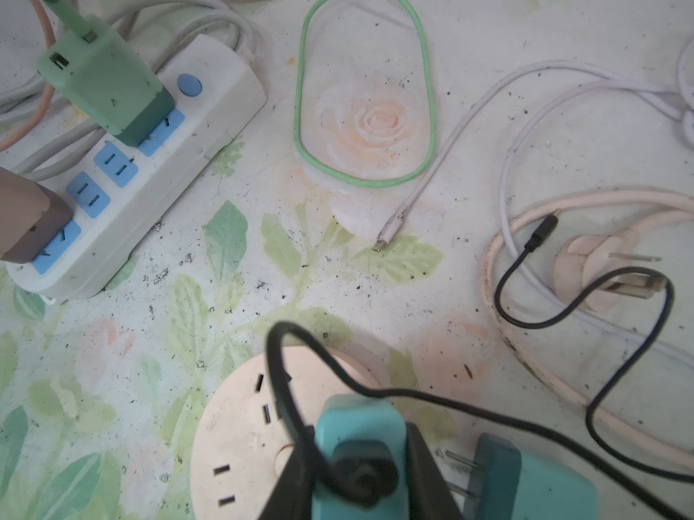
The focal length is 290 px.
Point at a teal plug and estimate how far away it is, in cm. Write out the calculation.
Position in the image: (92, 67)
Edges: (71, 101), (122, 38)
Apparent size = sqrt((122 - 71)**2 + (101 - 38)**2) = 81 px
Actual size ~ 4.0 cm
Depth = focal length * actual size / apparent size = 290 * 4.0 / 81 = 14.3 cm
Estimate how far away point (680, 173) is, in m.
0.172
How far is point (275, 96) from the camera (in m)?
0.216
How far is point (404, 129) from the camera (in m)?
0.198
